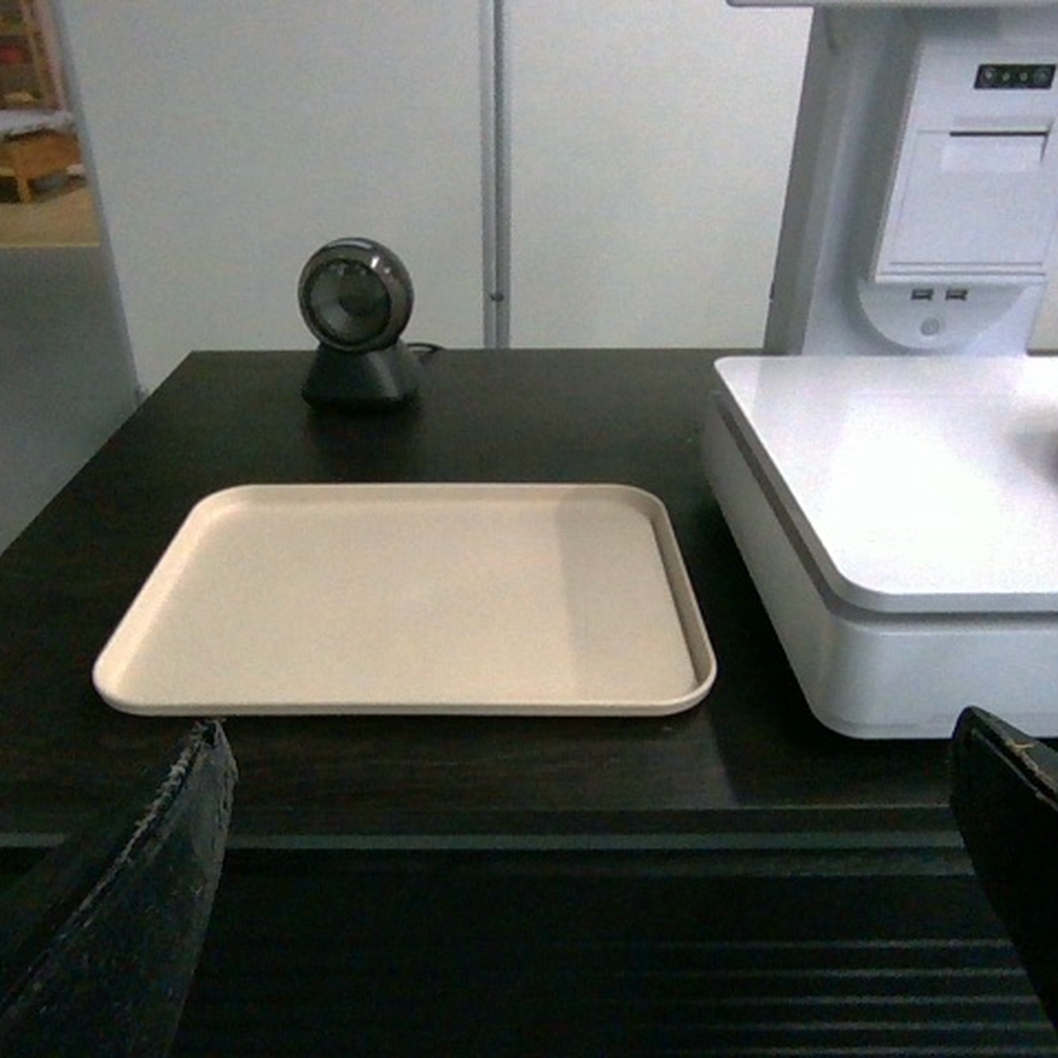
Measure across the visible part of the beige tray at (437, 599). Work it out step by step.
True span ≈ 30.1 cm
Edge pixels: (135, 599), (695, 599)
Span in the image = 695 − 135 = 560 px
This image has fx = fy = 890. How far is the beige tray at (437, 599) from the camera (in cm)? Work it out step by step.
Depth = focal length × true span / span in the image = 890 × 30.1 / 560 = 47.8 cm
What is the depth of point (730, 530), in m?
0.556
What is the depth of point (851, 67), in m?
0.568
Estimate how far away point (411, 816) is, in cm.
36.9
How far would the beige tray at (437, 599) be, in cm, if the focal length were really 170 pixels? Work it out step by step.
Depth = focal length × true span / span in the image = 170 × 30.1 / 560 = 9.1 cm
